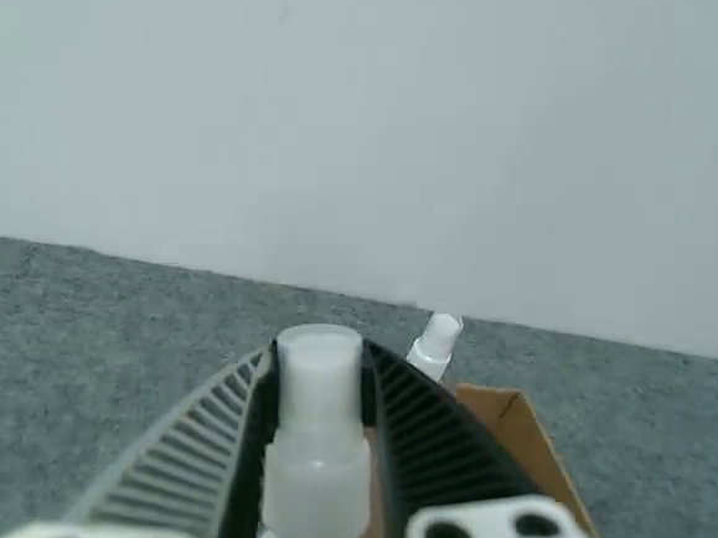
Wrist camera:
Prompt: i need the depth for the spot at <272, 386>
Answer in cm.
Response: It's 12 cm away.

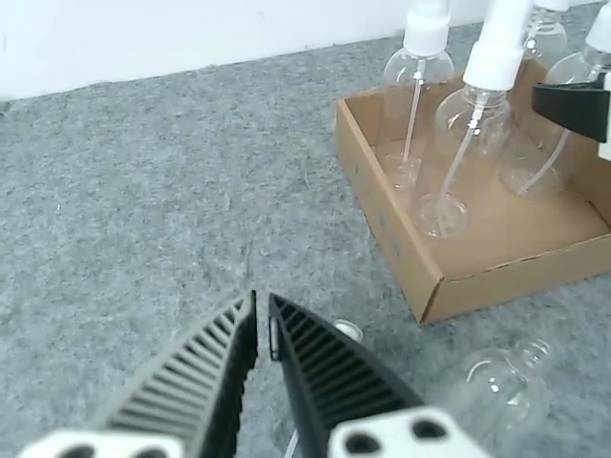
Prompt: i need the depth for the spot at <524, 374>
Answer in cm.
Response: It's 21 cm away.

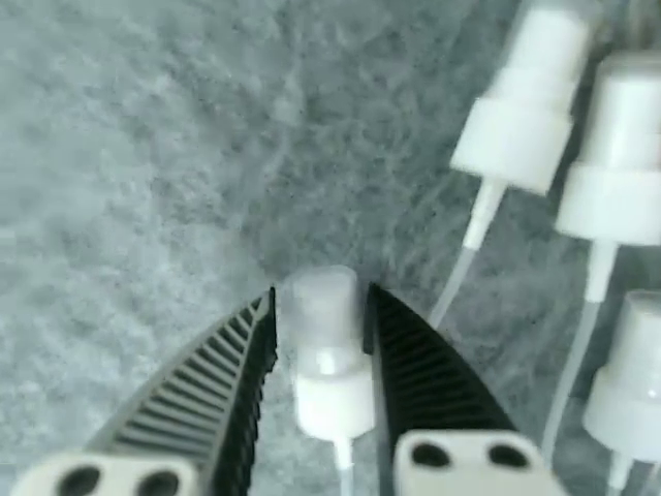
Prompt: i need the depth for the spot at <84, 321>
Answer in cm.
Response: It's 13 cm away.

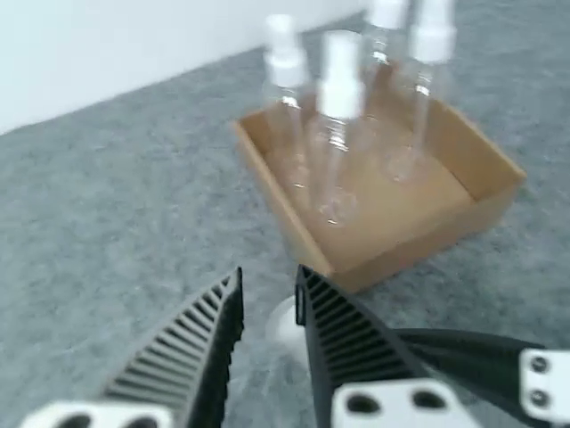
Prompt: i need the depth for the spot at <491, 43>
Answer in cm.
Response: It's 46 cm away.

